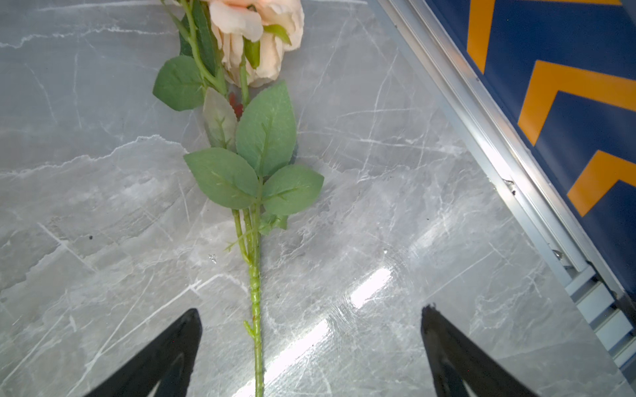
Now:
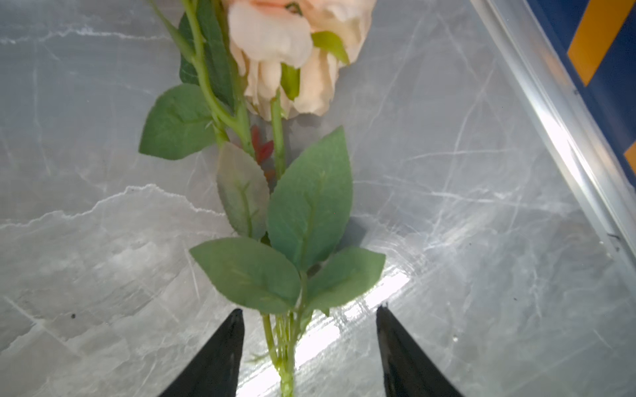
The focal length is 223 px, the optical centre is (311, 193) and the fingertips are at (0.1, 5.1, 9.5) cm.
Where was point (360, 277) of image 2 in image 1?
[304, 190]
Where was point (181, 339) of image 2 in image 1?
[174, 255]
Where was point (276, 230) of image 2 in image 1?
[242, 148]
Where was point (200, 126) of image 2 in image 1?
[192, 89]
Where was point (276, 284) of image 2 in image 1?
[242, 184]
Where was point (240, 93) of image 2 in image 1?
[219, 61]
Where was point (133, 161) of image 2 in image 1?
[143, 118]
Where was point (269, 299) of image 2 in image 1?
[237, 196]
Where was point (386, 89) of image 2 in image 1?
[324, 67]
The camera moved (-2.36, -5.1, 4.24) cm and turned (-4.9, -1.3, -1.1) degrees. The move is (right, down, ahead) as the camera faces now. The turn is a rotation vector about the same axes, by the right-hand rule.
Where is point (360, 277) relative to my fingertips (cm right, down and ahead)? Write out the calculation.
Match in image 1: (304, 190)
Lens distortion: small
Corrected for the turn = (304, 190) rotated by (4.9, 1.3, 1.1) degrees = (309, 171)
Parallax in y = 171 - 277 = -106 px
Pixels from centre = 171 - 193 = -22 px
Depth = (focal length * move down - pixels from centre * move ahead) / parallax = (223 * (-5.1) - (-22) * 4.24) / (-106) = (-1137.3 - (-93.28)) / (-106) = -1044.02 / (-106) = 9.8 cm
Right of the camera ≈ 2.2 cm
Down from the camera ≈ 3.5 cm
Offset = (right, down, depth) - fingertips = (2.2, 3.5, 9.8) - (0.1, 5.1, 9.5) = (2.1, -1.6, 0.3) cm
If I closed now, would that point be between the fingertips? maybe
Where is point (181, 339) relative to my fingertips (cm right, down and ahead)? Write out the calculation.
Match in image 1: (174, 255)
Lens distortion: small
Corrected for the turn = (174, 255) rotated by (4.9, 1.3, 1.1) degrees = (182, 232)
Parallax in y = 232 - 339 = -107 px
Pixels from centre = 232 - 193 = 39 px
Depth = (focal length * move down - pixels from centre * move ahead) / parallax = (223 * (-5.1) - 39 * 4.24) / (-107) = (-1137.3 - 165.36) / (-107) = -1302.66 / (-107) = 12.2 cm
Right of the camera ≈ -7.1 cm
Down from the camera ≈ 7.5 cm
Offset = (right, down, depth) - fingertips = (-7.1, 7.5, 12.2) - (0.1, 5.1, 9.5) = (-7.2, 2.4, 2.7) cm
If I closed now, would that point be between the fingertips? no
